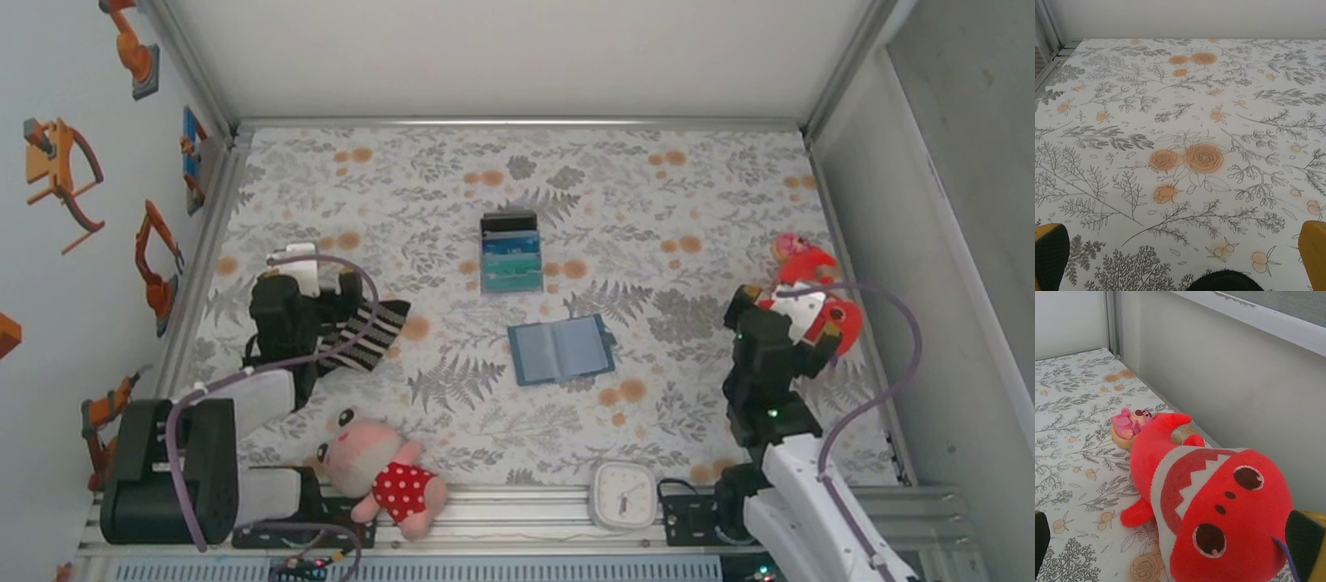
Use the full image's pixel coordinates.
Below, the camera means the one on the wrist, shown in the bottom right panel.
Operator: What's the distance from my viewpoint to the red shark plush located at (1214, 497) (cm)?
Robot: Estimated at 18.0 centimeters.
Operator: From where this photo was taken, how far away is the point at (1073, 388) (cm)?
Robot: Estimated at 41.3 centimeters.
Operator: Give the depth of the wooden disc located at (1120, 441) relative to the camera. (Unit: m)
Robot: Roughly 0.316 meters from the viewpoint.
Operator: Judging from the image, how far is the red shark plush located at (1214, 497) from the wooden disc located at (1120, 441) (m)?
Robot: Looks like 0.177 meters.
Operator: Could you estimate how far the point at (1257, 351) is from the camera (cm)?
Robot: Roughly 37.8 centimeters from the viewpoint.
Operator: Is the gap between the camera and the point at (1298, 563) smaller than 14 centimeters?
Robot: yep
